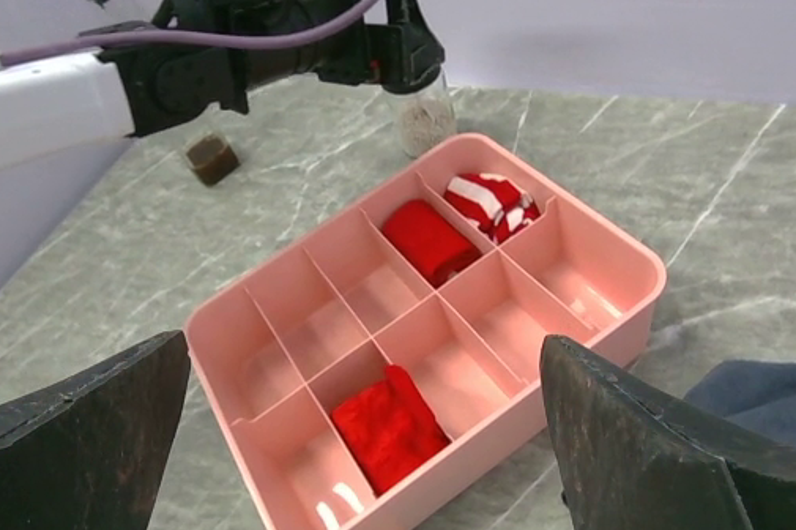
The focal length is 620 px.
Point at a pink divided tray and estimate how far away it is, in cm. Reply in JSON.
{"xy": [305, 330], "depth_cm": 56.5}
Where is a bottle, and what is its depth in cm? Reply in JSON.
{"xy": [424, 112], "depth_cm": 62.6}
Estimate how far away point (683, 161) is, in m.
0.560
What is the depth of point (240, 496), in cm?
49.0
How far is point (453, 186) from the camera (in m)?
0.560
